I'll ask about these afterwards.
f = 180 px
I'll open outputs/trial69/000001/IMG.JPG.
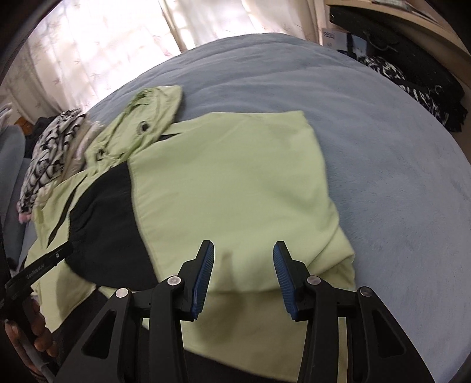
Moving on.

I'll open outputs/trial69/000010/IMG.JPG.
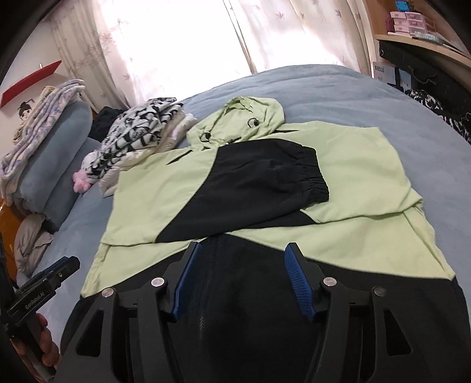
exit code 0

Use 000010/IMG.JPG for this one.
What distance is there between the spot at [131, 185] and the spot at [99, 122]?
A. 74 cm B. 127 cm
B.
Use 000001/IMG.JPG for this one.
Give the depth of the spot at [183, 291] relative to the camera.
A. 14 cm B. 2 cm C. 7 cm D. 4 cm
C.
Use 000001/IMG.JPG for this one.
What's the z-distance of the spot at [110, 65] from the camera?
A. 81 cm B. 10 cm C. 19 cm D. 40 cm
A.
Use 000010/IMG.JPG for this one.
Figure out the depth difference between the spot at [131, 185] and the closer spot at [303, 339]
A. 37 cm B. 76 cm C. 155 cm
A.
